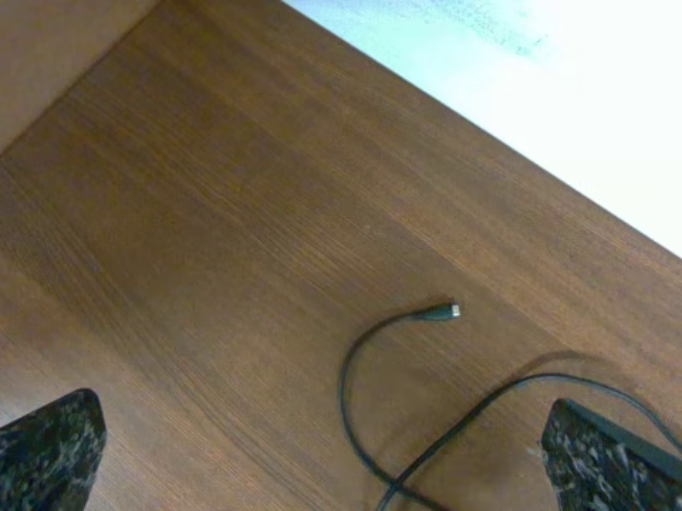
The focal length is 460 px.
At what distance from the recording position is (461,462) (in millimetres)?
423

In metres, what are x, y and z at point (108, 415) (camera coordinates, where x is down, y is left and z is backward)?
(0.151, 0.220, -0.430)

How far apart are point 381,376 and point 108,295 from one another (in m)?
0.284

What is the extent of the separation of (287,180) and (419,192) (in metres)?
0.142

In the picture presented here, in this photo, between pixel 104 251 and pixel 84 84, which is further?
pixel 84 84

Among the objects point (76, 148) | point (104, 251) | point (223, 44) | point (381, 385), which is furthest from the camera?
point (223, 44)

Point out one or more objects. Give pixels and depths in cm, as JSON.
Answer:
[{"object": "white wall", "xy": [617, 128], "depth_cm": 39.8}]

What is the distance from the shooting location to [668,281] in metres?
0.469

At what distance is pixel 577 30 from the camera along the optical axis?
0.349 metres

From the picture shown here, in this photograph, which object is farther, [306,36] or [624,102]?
[306,36]

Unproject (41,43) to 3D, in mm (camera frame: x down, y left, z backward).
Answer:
(-218, 307, -464)

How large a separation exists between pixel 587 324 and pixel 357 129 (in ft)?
1.023

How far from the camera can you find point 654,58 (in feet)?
1.078

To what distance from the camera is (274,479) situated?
1.370ft

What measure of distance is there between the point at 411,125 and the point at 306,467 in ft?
1.210

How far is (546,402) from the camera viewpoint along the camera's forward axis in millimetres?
438

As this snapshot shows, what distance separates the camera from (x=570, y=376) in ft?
1.456

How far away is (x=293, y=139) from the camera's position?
0.509 m
